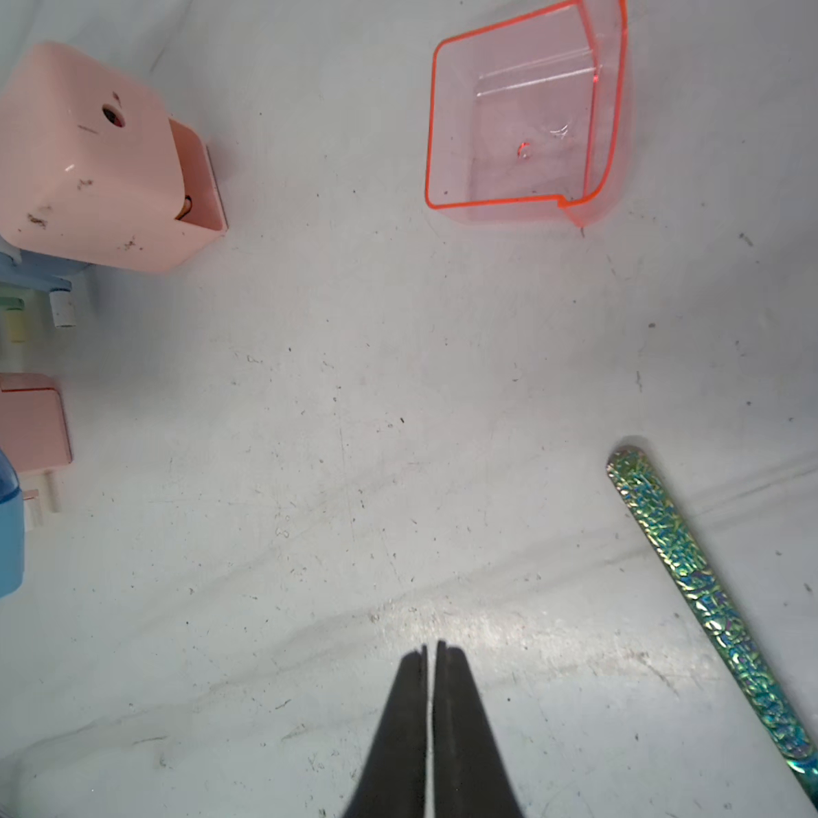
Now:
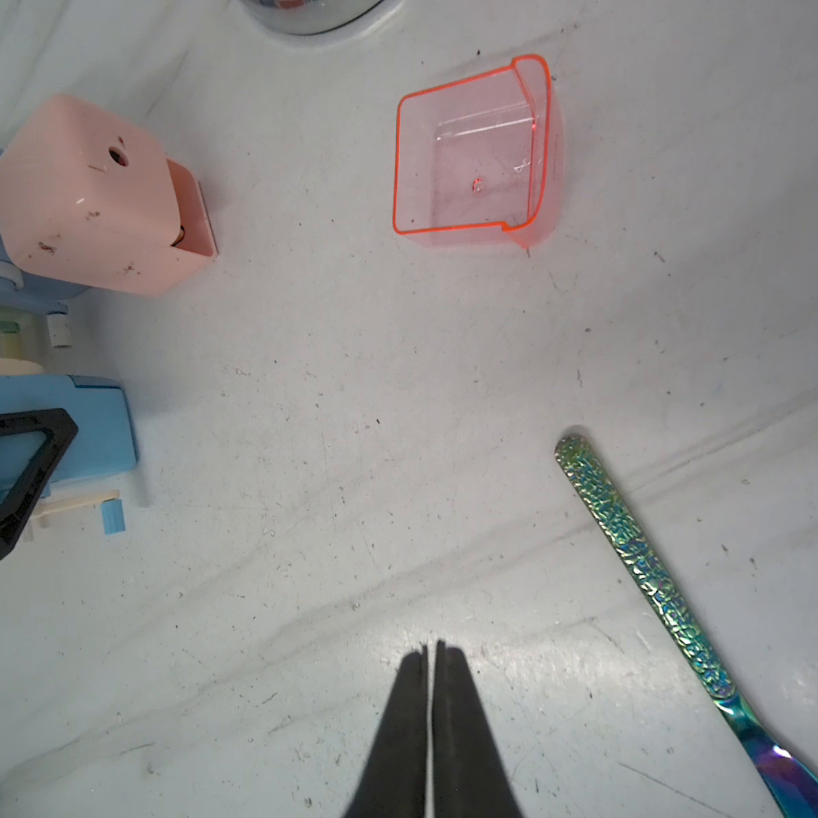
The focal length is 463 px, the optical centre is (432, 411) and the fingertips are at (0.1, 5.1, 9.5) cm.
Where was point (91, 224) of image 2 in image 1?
[83, 194]
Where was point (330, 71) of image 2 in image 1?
[355, 14]
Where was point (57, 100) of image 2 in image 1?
[43, 49]
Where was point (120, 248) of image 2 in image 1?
[118, 221]
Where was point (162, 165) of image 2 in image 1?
[164, 126]
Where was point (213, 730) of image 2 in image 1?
[225, 730]
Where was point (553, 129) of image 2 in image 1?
[624, 81]
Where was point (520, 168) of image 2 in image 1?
[570, 130]
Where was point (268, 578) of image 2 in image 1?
[281, 581]
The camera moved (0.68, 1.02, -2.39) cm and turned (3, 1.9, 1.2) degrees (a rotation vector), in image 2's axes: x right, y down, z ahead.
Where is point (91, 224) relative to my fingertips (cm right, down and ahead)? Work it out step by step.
Match in image 1: (83, 194)
Lens distortion: small
With the camera's turn undone = (83, 194) rotated by (-3, -1.9, -1.2) degrees = (62, 225)
Parallax in x = 62 − 91 = -29 px
Pixels from centre = 62 − 432 = -370 px
Depth = (focal length × move right − pixels from centre × move ahead) / parallax = (463 × 0.68 − (-370) × (-2.39)) / (-29) = (314.84 − 884.3) / (-29) = -569.46 / (-29) = 19.6 cm
Right of the camera ≈ -14.4 cm
Down from the camera ≈ -7.4 cm
Offset = (right, down, depth) − fingertips = (-14.4, -7.4, 19.6) − (0.1, 5.1, 9.5) = (-14.5, -12.5, 10.1) cm
Would closing now pinch that exact spot? no
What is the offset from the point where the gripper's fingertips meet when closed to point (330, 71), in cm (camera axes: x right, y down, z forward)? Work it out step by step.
Match in image 1: (355, 14)
Lens distortion: small, but non-square pixels can throw off triangulation
Estimated depth ≈ 23.1 cm
Right of the camera ≈ -5.0 cm
Down from the camera ≈ -15.8 cm
Offset = (right, down, depth) − fingertips = (-5.0, -15.8, 23.1) − (0.1, 5.1, 9.5) = (-5.1, -20.9, 13.6) cm
Would closing now pinch that exact spot? no
